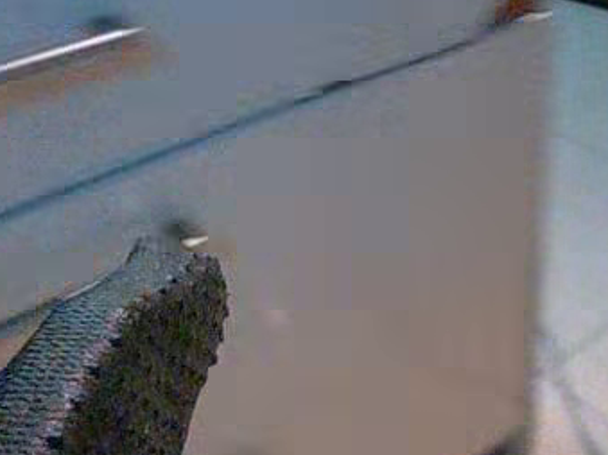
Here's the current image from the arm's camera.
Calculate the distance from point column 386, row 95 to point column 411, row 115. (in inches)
Straight line: 1.2 in.

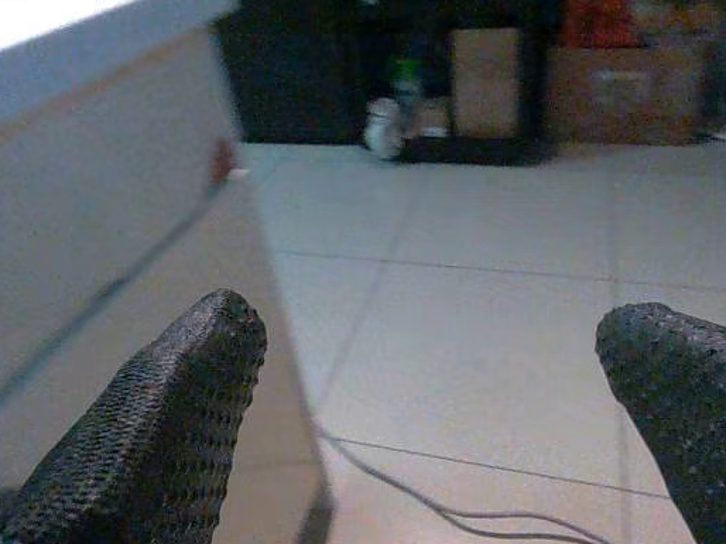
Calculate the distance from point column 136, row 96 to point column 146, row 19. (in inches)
Straight line: 2.3 in.

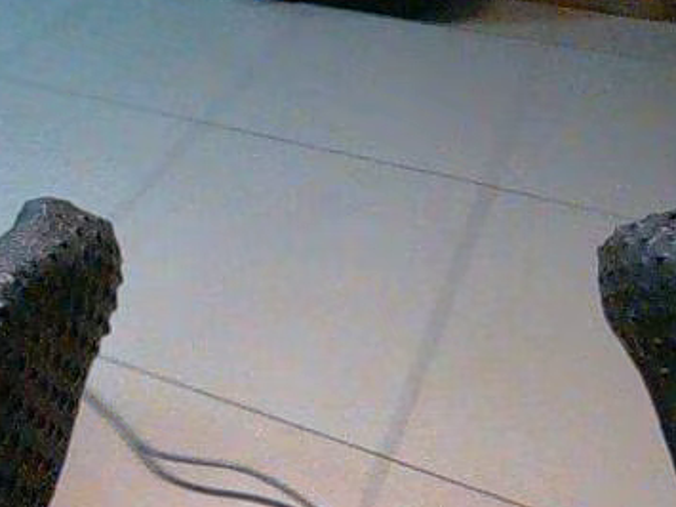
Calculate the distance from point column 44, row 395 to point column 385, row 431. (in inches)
Straight line: 36.4 in.

